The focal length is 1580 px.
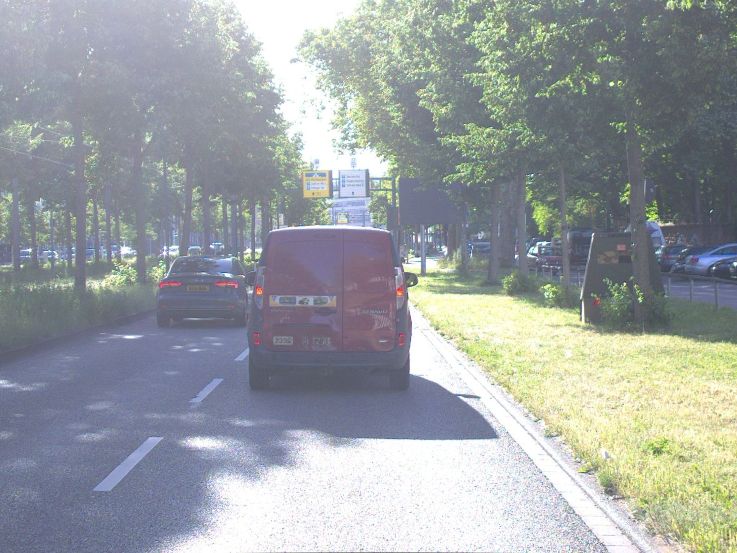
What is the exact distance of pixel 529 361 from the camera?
67.6ft

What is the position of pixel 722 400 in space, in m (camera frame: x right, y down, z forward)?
(3.43, 1.19, 15.29)

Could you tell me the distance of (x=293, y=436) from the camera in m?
13.1

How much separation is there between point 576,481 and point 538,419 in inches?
142

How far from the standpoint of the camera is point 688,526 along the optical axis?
8.12 meters

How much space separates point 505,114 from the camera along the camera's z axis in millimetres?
36420

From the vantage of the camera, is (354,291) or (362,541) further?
(354,291)

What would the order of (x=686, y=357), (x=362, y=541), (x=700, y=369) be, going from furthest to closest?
1. (x=686, y=357)
2. (x=700, y=369)
3. (x=362, y=541)

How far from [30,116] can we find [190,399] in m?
9.89

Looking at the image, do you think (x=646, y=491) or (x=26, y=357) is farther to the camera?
(x=26, y=357)

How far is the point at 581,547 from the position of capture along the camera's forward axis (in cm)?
828

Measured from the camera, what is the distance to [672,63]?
2399 cm

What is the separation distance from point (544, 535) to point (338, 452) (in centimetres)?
363

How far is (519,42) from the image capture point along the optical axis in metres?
27.1

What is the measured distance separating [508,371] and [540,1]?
1029 centimetres

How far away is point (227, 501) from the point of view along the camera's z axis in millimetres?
9746

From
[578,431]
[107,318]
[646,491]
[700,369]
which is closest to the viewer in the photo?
[646,491]

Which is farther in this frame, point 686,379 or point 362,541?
point 686,379

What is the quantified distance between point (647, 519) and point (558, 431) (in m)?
4.51

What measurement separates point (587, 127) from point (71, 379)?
17.9 meters

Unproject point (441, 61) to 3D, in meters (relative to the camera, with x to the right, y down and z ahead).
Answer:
(2.12, -6.21, 46.01)

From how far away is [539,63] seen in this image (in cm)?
2764

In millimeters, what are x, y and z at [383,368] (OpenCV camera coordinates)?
(152, 929, 15977)
